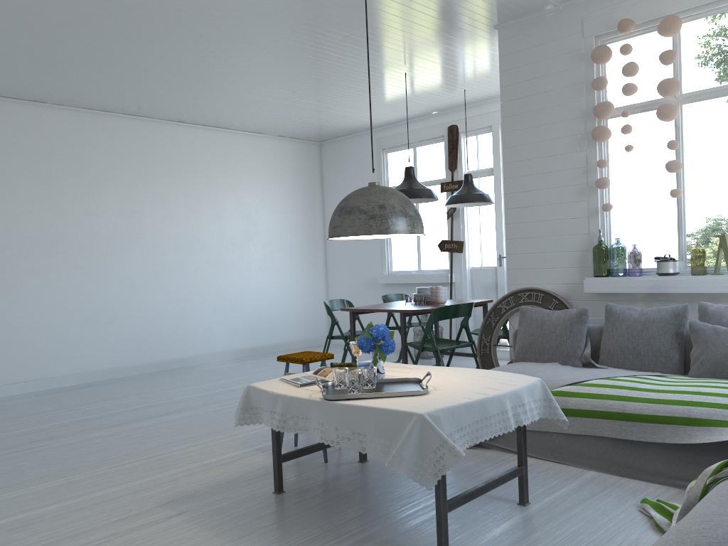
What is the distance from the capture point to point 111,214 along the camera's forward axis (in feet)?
28.6

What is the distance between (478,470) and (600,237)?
2376mm

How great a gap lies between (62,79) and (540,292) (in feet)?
18.9

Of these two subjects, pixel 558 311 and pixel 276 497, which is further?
pixel 558 311

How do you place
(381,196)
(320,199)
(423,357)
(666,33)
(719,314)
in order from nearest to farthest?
1. (381,196)
2. (719,314)
3. (666,33)
4. (423,357)
5. (320,199)

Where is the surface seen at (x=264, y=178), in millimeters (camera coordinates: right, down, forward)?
(-1665, -1774, 10583)

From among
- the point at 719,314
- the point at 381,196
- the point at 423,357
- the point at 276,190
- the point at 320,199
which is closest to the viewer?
the point at 381,196

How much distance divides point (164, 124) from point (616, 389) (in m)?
7.51

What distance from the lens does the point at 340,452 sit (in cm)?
481

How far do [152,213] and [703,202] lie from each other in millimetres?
7109

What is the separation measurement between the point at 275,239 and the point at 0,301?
4.33 metres

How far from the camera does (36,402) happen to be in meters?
7.25

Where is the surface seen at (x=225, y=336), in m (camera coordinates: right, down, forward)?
(-2.20, 0.83, 10.01)

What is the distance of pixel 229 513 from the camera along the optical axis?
3701 millimetres

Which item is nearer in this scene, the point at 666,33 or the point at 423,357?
the point at 666,33

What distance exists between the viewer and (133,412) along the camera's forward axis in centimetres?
651

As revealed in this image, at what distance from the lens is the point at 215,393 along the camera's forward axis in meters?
7.33

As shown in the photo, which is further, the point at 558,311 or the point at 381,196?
the point at 558,311

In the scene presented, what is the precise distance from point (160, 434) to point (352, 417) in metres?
3.00

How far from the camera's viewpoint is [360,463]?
4.51 metres

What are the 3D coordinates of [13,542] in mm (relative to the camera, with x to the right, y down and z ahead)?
(-1903, 1405, 3427)

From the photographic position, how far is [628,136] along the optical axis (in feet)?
17.7

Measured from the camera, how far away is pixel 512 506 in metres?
3.62
